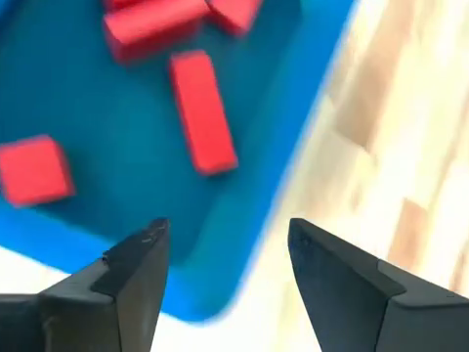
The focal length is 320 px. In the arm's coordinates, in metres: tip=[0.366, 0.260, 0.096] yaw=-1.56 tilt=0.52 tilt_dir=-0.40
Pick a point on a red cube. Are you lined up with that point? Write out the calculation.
Red cube: at (31, 170)
Spot straight below the gripper: (186, 227)
Error right in the image ≈ -0.089 m
Error up in the image ≈ 0.030 m
Image right, in the arm's axes = (cos(yaw), sin(yaw)) = (cos(-1.56), sin(-1.56)) = (0.011, -1.000)
Image up, in the arm's axes = (-sin(yaw), cos(yaw)) = (1.000, 0.011)
Move = error right × image right + error up × image up = -0.089 × (0.011, -1.000) + 0.030 × (1.000, 0.011) = (0.029, 0.089) m
Target = tip + move = (0.366, 0.260) + (0.029, 0.089) = (0.395, 0.349) m
Distance to move = √(0.029² + 0.089²) = 0.094 m
Lined up (within 0.02 m)? 0.094 ≥ 0.02, so no
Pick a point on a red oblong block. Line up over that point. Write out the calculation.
Red oblong block: at (203, 111)
Spot straight below the gripper: (186, 227)
Error right in the image ≈ 0.007 m
Error up in the image ≈ 0.072 m
Image right, in the arm's axes = (cos(yaw), sin(yaw)) = (cos(-1.56), sin(-1.56)) = (0.011, -1.000)
Image up, in the arm's axes = (-sin(yaw), cos(yaw)) = (1.000, 0.011)
Move = error right × image right + error up × image up = 0.007 × (0.011, -1.000) + 0.072 × (1.000, 0.011) = (0.072, -0.006) m
Target = tip + move = (0.366, 0.260) + (0.072, -0.006) = (0.438, 0.254) m
Distance to move = √(0.072² + (-0.006)²) = 0.072 m
Already lined up (within 0.02 m)? 0.072 ≥ 0.02, so no
